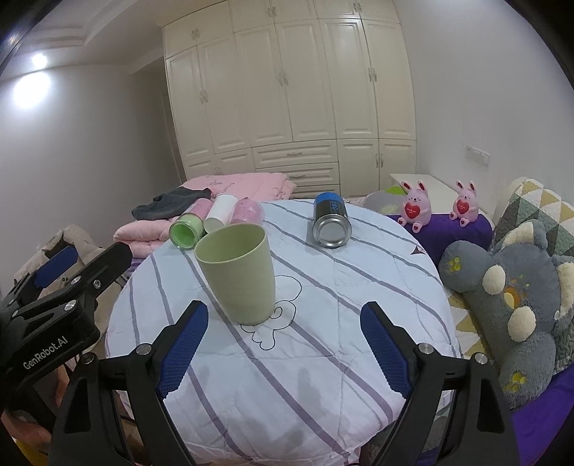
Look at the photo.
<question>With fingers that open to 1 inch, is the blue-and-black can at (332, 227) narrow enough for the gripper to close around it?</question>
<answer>no</answer>
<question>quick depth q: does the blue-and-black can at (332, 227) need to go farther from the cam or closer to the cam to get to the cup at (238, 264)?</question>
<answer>closer</answer>
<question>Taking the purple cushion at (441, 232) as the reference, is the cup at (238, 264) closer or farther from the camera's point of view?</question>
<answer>closer</answer>
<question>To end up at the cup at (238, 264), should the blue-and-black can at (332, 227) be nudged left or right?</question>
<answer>left</answer>
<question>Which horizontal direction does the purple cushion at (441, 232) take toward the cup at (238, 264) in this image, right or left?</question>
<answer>left</answer>
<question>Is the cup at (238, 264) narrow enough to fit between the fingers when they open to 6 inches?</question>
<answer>yes</answer>
